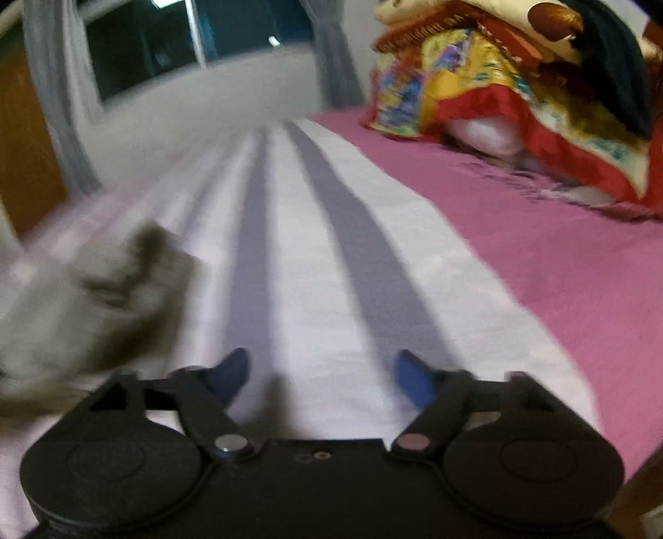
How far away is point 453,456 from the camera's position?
0.050 metres

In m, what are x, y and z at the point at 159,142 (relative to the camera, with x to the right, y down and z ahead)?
(-1.067, -0.915, 1.609)

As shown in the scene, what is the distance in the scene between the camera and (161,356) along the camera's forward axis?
0.621 ft

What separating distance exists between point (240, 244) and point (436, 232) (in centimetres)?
19.0

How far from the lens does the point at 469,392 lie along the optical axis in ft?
0.251

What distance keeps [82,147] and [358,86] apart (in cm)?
189.0

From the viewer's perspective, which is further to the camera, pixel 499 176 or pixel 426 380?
pixel 499 176

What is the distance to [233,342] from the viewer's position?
0.197 m

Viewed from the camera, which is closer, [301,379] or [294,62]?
[301,379]

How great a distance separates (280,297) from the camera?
0.225 meters

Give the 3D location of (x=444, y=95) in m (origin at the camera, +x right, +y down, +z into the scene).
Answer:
(0.194, -0.311, 0.408)

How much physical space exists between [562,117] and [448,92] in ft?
0.629

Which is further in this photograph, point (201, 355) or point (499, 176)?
point (499, 176)

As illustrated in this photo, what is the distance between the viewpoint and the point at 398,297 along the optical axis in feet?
0.657

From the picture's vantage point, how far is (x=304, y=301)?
8.48 inches

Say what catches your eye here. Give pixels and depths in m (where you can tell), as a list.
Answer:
- bed sheet (559, 270): 0.192 m
- pants (83, 307)

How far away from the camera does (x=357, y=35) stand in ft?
4.900

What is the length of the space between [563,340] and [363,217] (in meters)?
0.214
